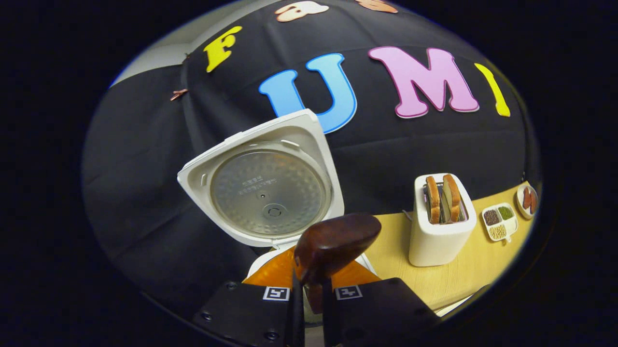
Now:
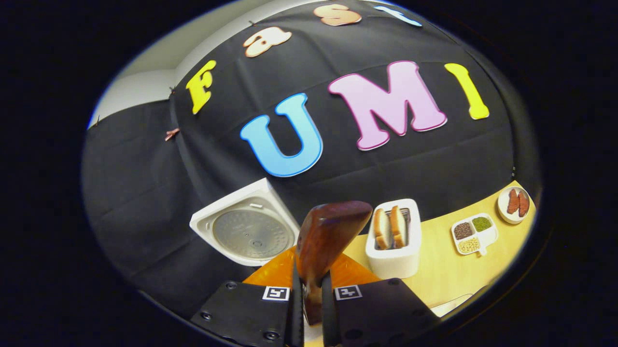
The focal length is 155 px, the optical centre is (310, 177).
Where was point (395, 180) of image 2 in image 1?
[428, 157]
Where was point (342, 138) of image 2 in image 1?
[379, 102]
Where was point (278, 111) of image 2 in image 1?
[309, 66]
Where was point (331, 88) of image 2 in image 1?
[371, 54]
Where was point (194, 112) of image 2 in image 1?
[208, 70]
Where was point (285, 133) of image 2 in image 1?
[314, 89]
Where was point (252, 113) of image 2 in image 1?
[277, 67]
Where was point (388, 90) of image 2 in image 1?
[428, 68]
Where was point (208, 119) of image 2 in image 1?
[223, 74]
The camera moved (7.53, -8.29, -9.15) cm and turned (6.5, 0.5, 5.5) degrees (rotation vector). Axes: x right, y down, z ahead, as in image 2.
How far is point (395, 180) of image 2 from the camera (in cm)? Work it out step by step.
Same point in image 1: (428, 157)
Lens distortion: too large to triangulate
Depth ~ 51.1 cm
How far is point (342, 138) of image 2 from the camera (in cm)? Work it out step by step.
Same point in image 1: (379, 102)
Lens distortion: too large to triangulate
Depth ~ 50.8 cm
